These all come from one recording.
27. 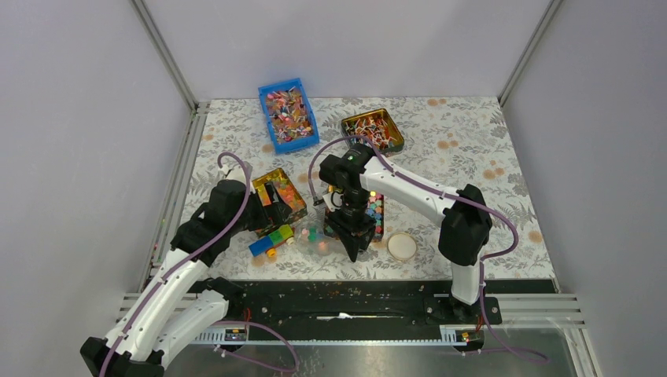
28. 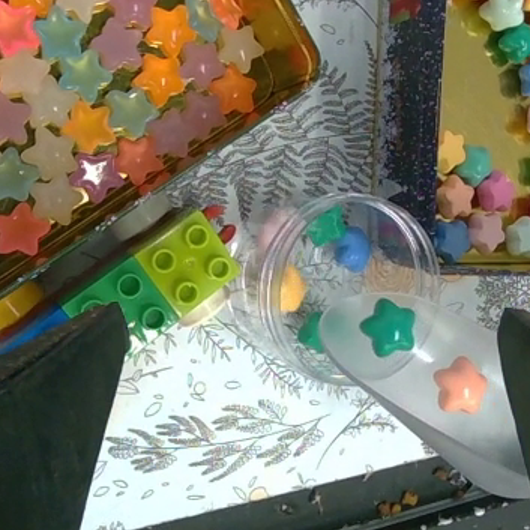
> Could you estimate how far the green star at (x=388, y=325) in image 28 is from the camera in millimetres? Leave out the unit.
254
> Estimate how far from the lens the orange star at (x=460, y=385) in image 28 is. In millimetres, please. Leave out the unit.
244
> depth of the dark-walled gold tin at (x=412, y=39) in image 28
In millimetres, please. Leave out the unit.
312
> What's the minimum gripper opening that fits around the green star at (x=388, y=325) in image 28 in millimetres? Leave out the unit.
22
